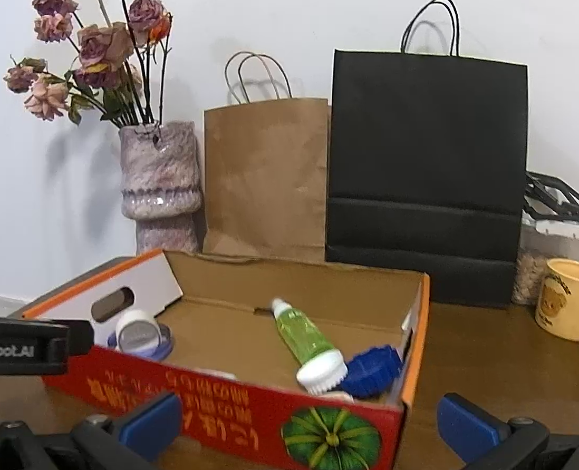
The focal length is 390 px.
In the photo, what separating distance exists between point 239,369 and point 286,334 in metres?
0.058

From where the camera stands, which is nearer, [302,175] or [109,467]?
[109,467]

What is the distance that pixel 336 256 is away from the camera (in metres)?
0.518

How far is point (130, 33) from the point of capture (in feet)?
1.501

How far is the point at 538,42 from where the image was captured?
1.535 feet

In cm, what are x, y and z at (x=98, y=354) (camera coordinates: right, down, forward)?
(-13.9, 8.0, 24.8)

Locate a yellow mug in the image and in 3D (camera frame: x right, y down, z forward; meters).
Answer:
[574, 307], at (0.328, 0.070, 0.360)

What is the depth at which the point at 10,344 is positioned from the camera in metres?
0.118

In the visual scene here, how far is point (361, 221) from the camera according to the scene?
0.500 metres

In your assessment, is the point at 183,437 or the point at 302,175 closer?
the point at 183,437

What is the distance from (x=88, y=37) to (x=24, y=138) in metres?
0.516

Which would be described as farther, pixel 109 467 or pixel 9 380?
pixel 9 380

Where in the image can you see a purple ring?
[163, 348]

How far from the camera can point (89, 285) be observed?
372mm

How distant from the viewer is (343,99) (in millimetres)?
481

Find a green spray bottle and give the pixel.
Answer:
(305, 339)

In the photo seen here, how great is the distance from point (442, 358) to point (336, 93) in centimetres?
34.3

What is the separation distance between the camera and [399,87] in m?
0.458

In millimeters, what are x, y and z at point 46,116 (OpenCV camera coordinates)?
(-363, -195, 492)

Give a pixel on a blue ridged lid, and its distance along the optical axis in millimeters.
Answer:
(374, 363), 292 millimeters

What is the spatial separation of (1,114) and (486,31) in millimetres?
1083
